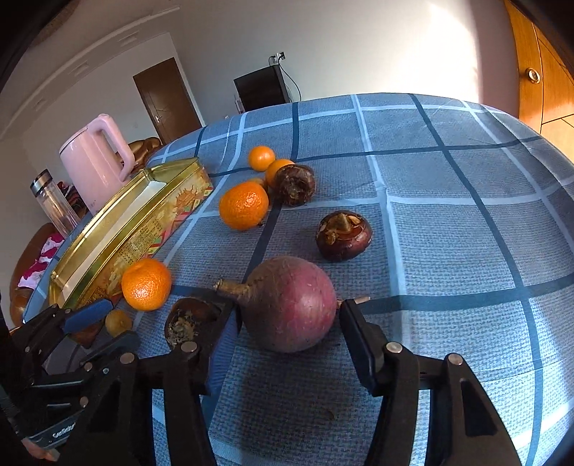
Q: Quick one: depth of the stub stem at (237, 290)?
A: 0.093 meters
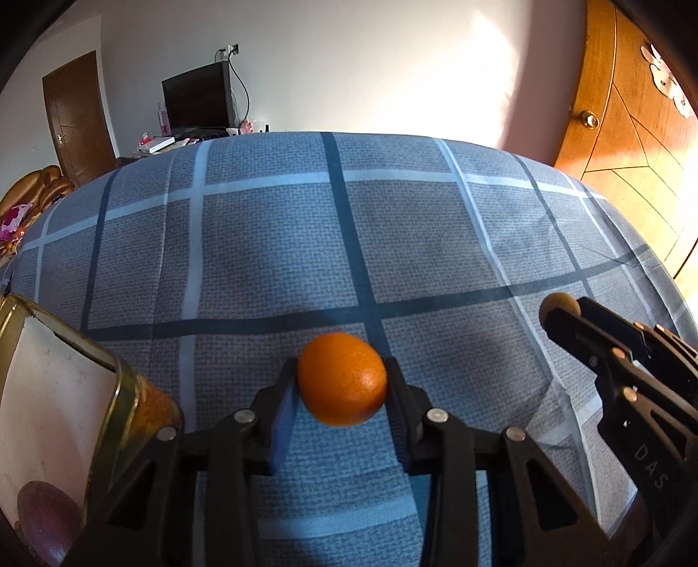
Q: Quick one: depth of the checked bedcover at (271, 244)?
A: 0.163 meters
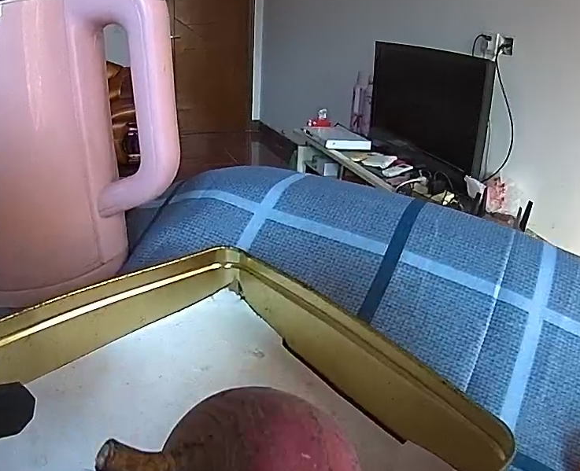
Q: Quick one: depth of the point at (517, 31)?
A: 1.513 meters
